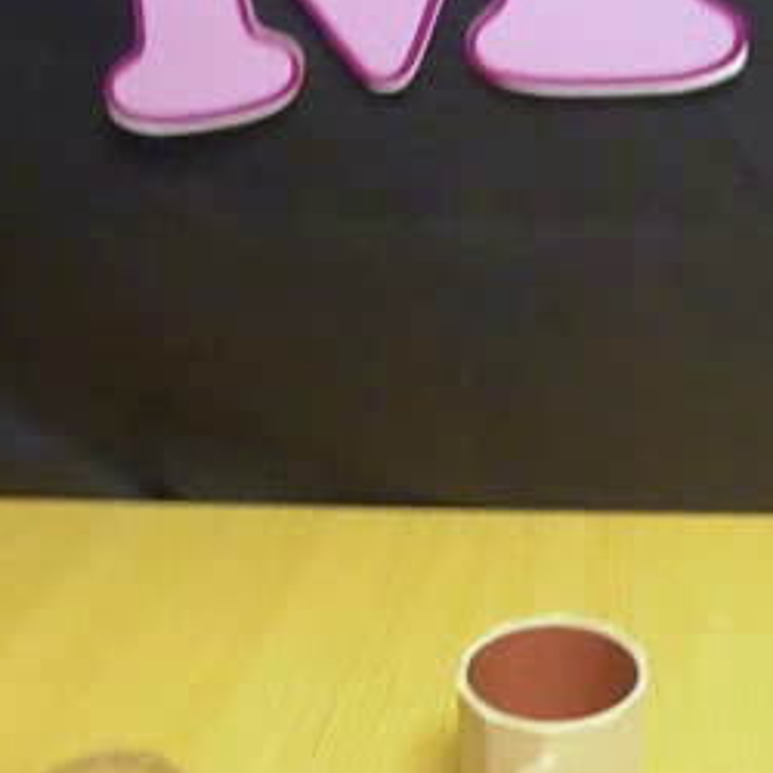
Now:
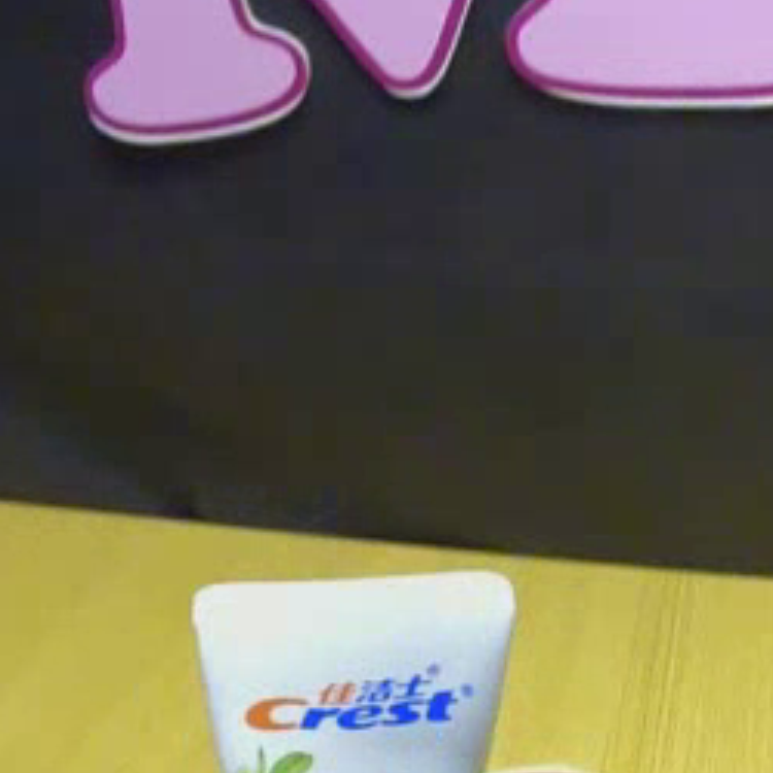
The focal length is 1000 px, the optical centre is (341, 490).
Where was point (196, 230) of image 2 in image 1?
[191, 213]
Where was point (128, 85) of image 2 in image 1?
[144, 81]
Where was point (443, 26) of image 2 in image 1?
[416, 30]
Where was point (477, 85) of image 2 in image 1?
[442, 79]
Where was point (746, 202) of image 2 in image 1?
[663, 174]
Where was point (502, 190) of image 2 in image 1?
[461, 167]
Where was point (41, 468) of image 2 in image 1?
[22, 454]
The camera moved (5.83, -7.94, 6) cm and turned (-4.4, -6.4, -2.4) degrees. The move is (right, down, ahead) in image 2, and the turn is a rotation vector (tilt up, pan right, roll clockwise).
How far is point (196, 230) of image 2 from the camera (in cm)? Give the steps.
Match in image 1: (191, 213)
Lens distortion: too large to triangulate
Depth by eye: about 50.6 cm
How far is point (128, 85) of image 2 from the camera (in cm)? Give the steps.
Match in image 1: (144, 81)
Lens distortion: too large to triangulate
Depth by eye: about 44.7 cm
